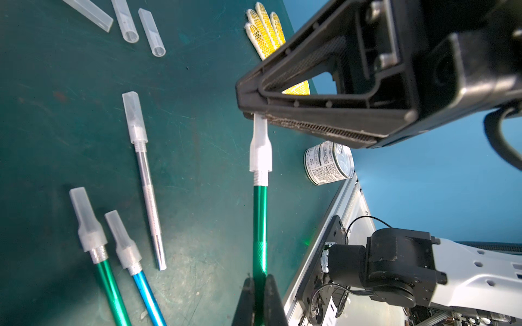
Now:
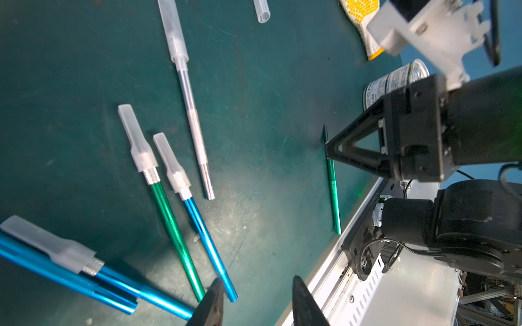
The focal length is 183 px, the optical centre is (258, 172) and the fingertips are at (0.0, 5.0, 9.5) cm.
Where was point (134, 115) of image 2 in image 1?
[86, 196]
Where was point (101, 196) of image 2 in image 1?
[34, 284]
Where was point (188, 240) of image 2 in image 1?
[134, 318]
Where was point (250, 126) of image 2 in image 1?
[205, 192]
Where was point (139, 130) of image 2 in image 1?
[90, 210]
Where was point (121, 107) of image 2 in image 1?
[74, 190]
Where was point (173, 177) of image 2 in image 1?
[122, 252]
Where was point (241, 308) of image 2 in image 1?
out of view
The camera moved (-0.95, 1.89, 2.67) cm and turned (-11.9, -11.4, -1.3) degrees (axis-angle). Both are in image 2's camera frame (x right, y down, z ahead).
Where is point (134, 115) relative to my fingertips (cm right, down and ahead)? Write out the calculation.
In image 1: (86, 196)
Lens distortion: small, but non-square pixels can throw off triangulation
Depth by eye: about 11.8 cm
Right of the camera: about -8.0 cm
Down from the camera: about -3.5 cm
Offset = (right, down, depth) - fingertips = (-8.0, -3.5, 11.8) - (0.0, 5.0, 9.5) = (-8.0, -8.5, 2.3) cm
Would the fingertips close on that exact spot? no
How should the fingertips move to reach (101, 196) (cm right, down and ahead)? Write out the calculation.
In image 1: (34, 284)
Lens distortion: small, but non-square pixels can throw off triangulation
Depth by eye: about 11.4 cm
Right of the camera = (x - centre x) * depth / focal length = (101 - 258) * 11.4 / 183 = -9.8 cm
Down from the camera = (y - centre y) * depth / focal length = (196 - 172) * 11.4 / 183 = 1.5 cm
Offset = (right, down, depth) - fingertips = (-9.8, 1.5, 11.4) - (0.0, 5.0, 9.5) = (-9.8, -3.5, 1.9) cm
Would the fingertips close on that exact spot? no
